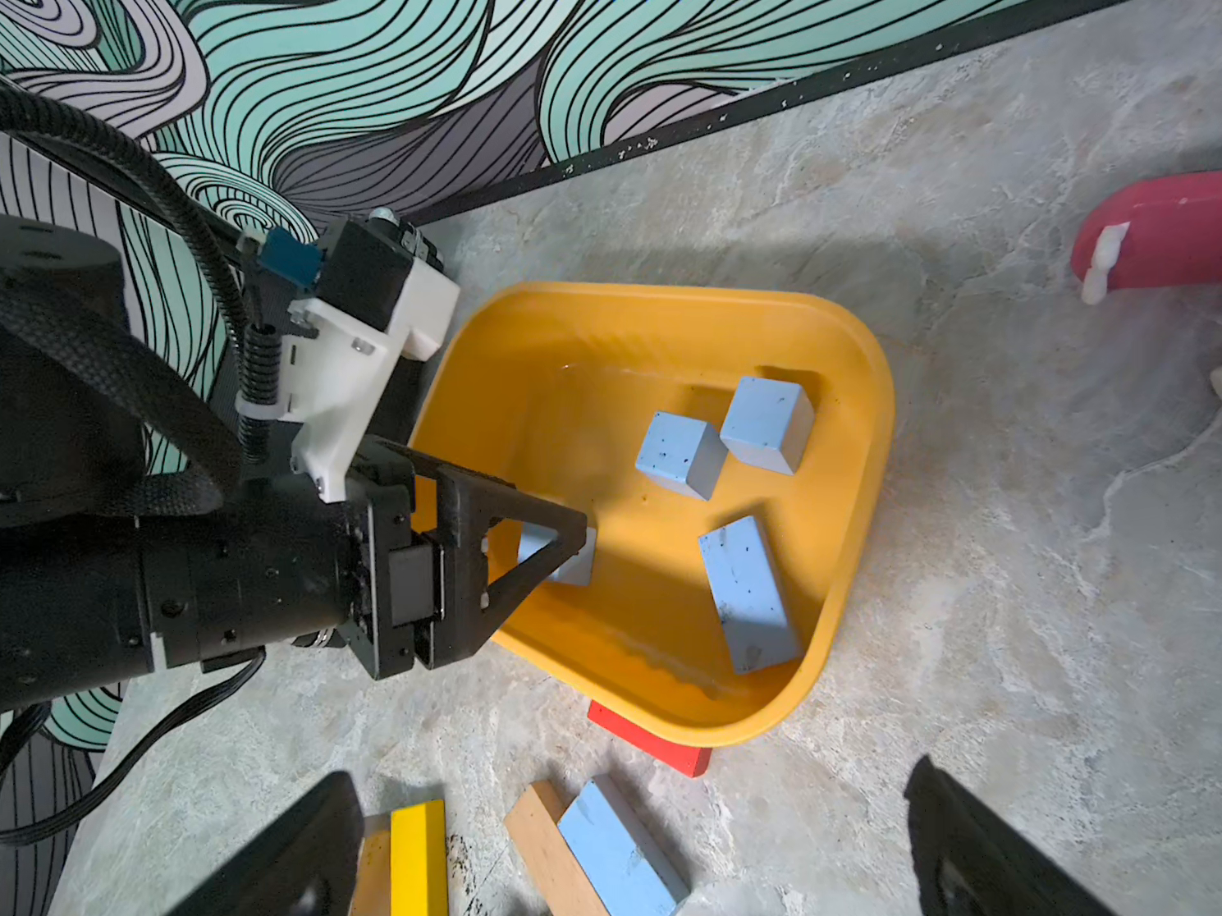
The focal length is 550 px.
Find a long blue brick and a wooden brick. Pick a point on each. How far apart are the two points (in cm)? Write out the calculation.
Long blue brick: pixel (748, 597), depth ≈ 24.1 cm
Wooden brick: pixel (559, 872), depth ≈ 25.5 cm
Offset in the image plane ≈ 14.7 cm
Depth offset = 25.5 - 24.1 = 1.4 cm
Straight-line distance = √(offset in the image plane² + depth offset²) = √(14.7² + 1.4²) = 14.8 cm
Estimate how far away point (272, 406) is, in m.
0.169
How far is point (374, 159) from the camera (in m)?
0.504
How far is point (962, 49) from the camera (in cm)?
28.7
